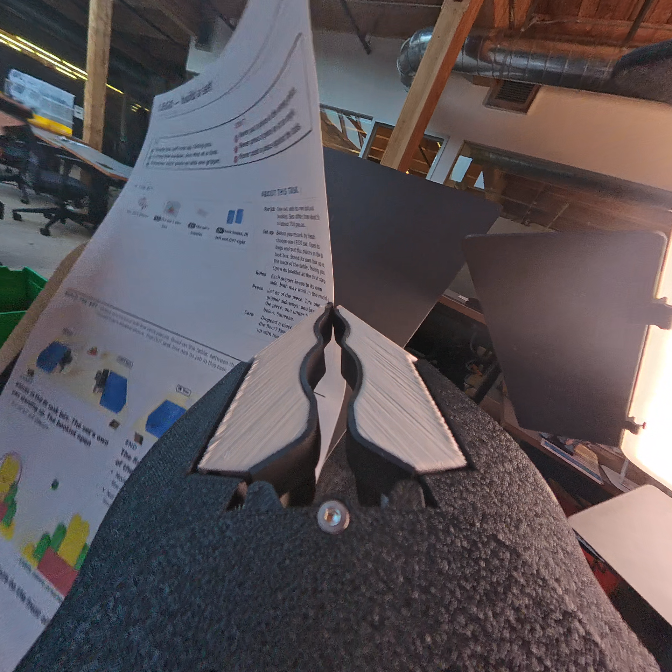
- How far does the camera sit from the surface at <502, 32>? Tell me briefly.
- Around 207.1 cm.
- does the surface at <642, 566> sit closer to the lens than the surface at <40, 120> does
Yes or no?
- Yes
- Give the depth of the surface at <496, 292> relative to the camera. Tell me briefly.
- Roughly 15.9 cm.
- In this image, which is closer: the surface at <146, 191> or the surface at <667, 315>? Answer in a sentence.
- I'd say the surface at <667, 315>.
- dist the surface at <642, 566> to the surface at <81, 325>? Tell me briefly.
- Roughly 46.3 cm in a straight line.
